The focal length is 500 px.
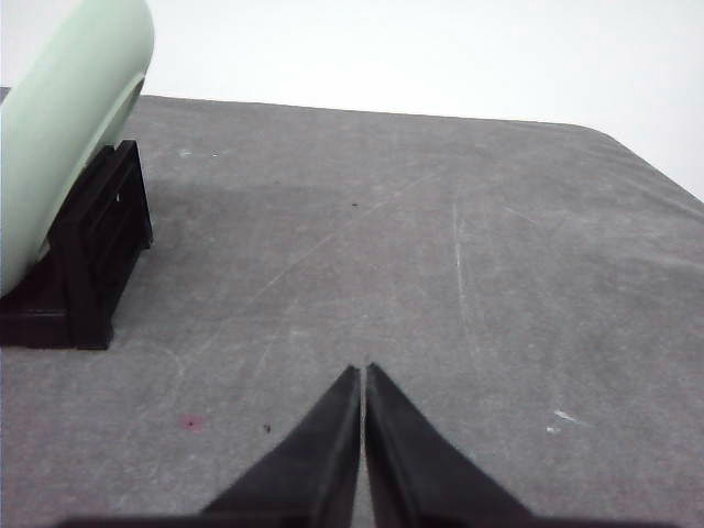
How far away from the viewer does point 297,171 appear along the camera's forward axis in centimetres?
50.3

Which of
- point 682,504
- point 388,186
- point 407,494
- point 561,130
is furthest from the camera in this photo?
point 561,130

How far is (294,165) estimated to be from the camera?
1.682ft

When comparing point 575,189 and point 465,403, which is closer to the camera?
point 465,403

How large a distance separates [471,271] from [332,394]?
0.973 feet

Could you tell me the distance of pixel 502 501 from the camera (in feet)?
0.200

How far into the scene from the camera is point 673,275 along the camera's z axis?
0.396 meters

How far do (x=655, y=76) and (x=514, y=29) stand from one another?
20.9 cm

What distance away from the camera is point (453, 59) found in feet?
2.164

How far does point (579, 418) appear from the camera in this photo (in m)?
0.266

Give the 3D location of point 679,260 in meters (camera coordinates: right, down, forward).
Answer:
(0.266, -0.002, 0.418)

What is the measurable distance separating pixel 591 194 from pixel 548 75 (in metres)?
0.240

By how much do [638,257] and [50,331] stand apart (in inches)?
16.74

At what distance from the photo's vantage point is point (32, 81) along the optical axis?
0.188 meters

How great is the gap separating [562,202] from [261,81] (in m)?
0.414

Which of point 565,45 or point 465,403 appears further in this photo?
point 565,45

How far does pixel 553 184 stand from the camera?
0.531 metres

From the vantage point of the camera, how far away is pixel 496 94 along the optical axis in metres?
0.685

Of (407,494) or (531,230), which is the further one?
(531,230)

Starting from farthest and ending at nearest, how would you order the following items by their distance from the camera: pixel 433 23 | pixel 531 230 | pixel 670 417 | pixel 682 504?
pixel 433 23, pixel 531 230, pixel 670 417, pixel 682 504

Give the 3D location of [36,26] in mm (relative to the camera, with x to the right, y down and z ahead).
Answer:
(-400, -290, 611)

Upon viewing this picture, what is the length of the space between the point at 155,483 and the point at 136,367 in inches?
2.88

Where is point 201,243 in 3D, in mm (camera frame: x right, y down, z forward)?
(-120, -14, 375)
